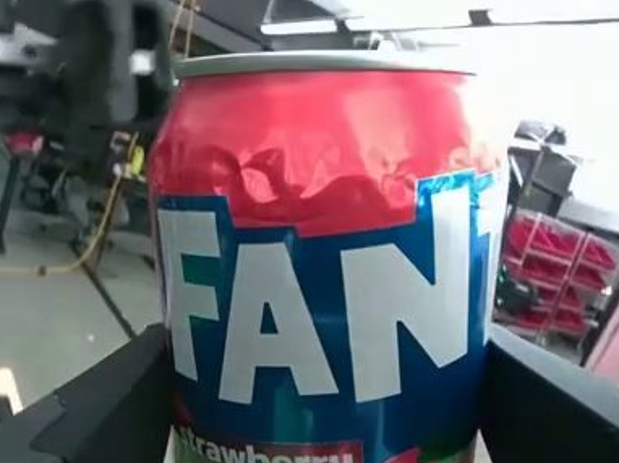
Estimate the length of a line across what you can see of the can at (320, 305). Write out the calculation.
True size ~ 5.5 cm
Edges: (164, 305), (491, 305)
Apparent size = 491 - 164 = 327 px
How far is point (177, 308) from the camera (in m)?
0.087
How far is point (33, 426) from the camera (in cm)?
6.4
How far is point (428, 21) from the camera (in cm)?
419.2
